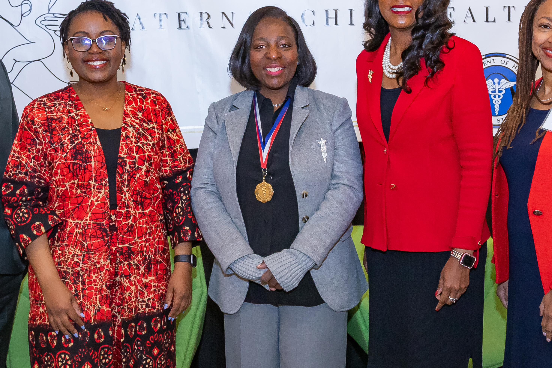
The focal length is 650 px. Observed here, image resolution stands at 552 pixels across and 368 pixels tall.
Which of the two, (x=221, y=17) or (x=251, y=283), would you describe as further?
(x=221, y=17)

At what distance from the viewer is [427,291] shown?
2068 mm

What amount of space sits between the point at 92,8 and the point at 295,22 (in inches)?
26.1

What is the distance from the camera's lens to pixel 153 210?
2.20 m

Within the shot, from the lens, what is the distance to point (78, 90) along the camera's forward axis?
7.25ft

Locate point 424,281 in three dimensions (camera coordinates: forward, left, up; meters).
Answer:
(2.07, -0.48, -0.31)

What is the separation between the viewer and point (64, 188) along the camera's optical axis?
2098 millimetres

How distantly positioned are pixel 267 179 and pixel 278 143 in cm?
13

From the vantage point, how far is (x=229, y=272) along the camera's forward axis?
7.16 ft

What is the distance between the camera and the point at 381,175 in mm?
2096

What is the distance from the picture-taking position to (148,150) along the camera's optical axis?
7.15ft

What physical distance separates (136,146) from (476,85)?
1.10 meters

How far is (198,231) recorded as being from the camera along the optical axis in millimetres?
2322

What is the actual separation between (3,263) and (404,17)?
161cm

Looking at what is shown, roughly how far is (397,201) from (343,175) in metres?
0.22

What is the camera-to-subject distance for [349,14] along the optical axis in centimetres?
327

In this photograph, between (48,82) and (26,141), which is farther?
(48,82)

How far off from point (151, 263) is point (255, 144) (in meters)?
0.52

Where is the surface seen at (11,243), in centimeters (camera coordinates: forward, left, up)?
(237, 93, -21)

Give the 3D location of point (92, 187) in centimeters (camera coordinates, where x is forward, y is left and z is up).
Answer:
(210, 57, -1)

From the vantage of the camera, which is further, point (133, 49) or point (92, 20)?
point (133, 49)
